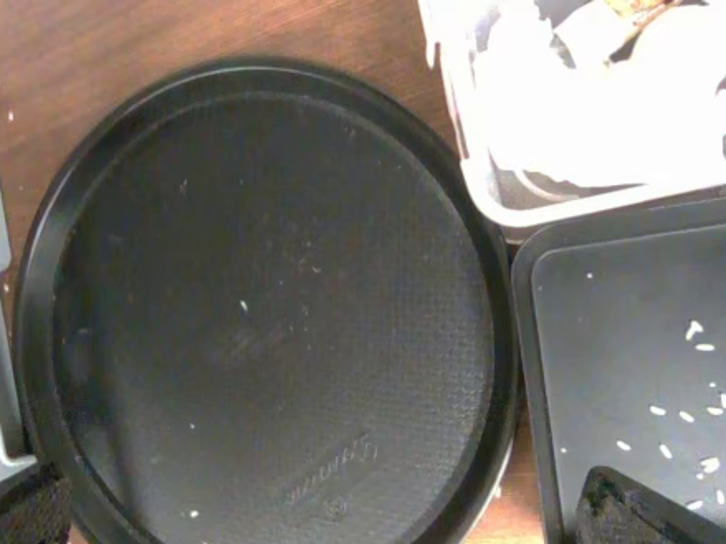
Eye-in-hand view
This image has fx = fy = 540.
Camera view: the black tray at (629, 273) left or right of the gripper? right
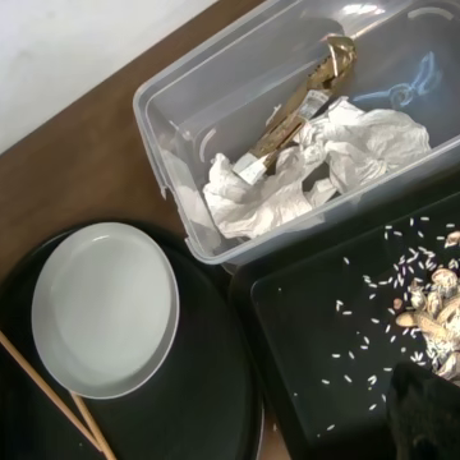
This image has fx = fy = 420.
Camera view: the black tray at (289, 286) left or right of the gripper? right
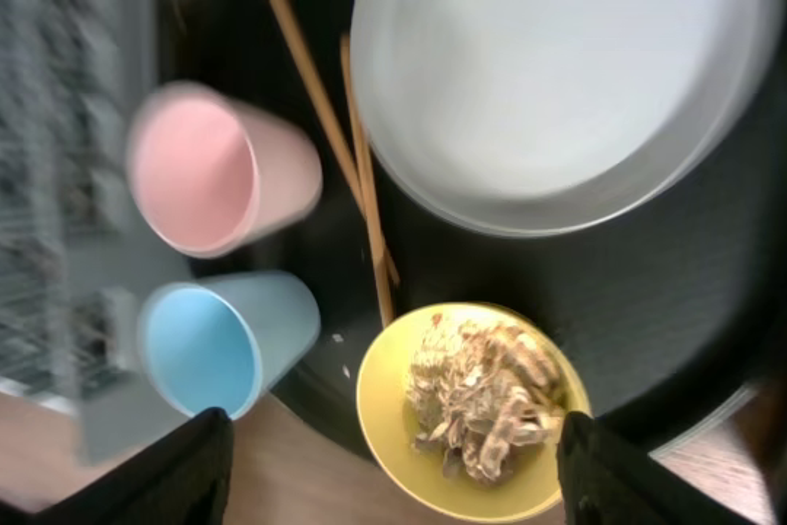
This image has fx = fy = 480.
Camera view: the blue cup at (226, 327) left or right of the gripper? left
